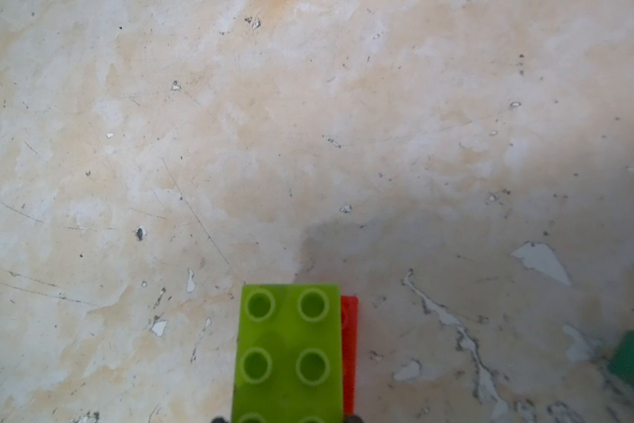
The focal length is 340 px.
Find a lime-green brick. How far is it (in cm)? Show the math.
Location: (286, 413)
Opposite edges: (231, 417), (342, 419)
Size in pixels = √((342 - 231)² + (419 - 417)²) = 111 px
True size ≈ 2.8 cm
Depth = focal length · true size / size in pixels = 340 · 2.8 / 111 = 8.6 cm
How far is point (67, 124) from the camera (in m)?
0.200
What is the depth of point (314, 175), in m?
0.156
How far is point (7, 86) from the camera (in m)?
0.221
